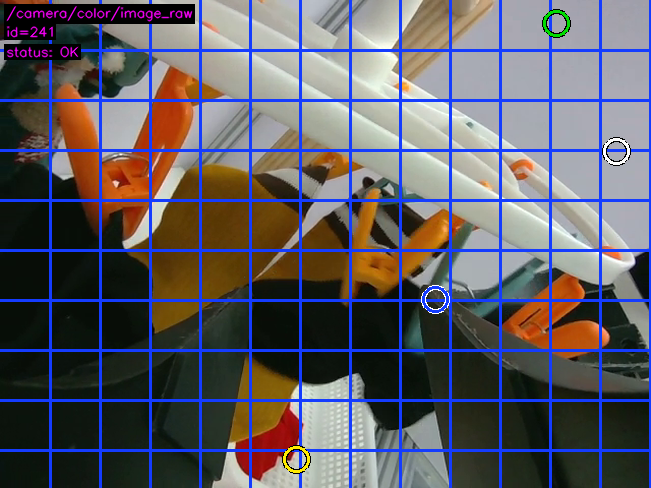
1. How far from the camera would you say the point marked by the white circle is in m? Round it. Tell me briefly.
About 0.65 meters from the camera.
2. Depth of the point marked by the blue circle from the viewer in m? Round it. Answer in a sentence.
I'd estimate 0.13 meters.
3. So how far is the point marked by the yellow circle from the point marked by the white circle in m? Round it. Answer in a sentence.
I get 0.73 meters.
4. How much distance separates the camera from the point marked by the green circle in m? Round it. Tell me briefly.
Roughly 0.64 meters.
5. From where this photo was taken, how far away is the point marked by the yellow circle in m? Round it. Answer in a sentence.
The depth is 0.63 meters.
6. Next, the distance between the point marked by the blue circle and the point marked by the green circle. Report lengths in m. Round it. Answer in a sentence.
I'd say 0.72 meters.
